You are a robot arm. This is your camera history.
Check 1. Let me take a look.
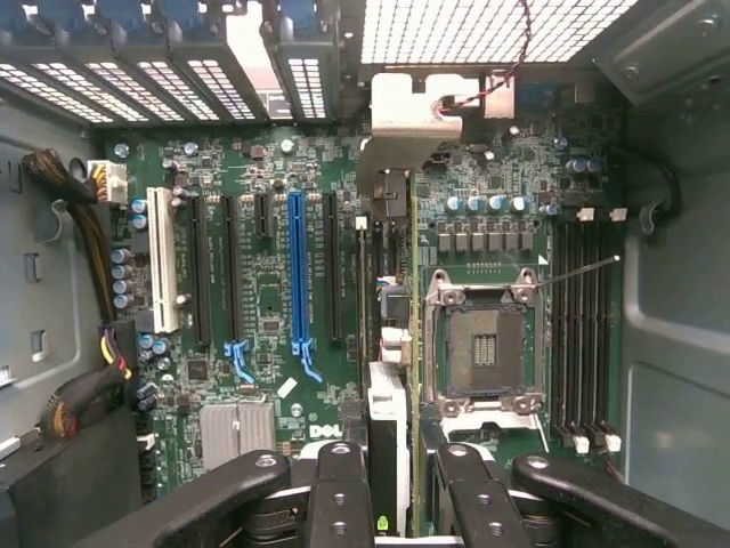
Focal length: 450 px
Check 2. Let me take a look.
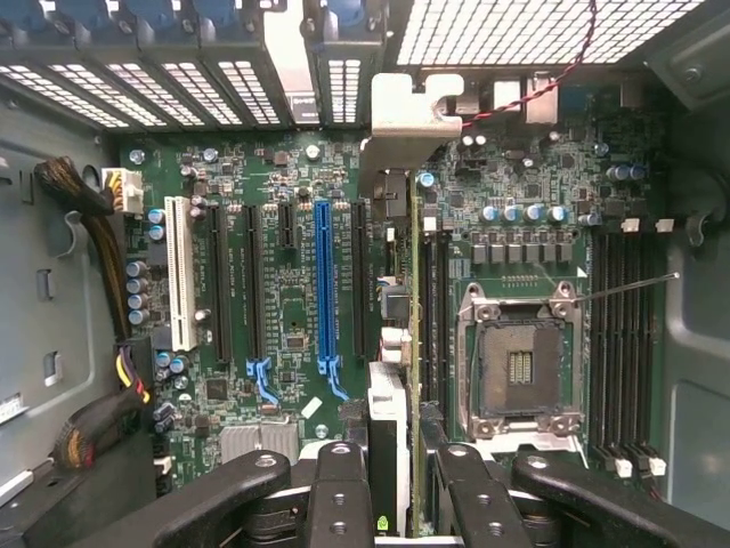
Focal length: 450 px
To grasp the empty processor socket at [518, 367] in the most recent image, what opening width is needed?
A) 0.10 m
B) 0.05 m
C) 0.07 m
B) 0.05 m
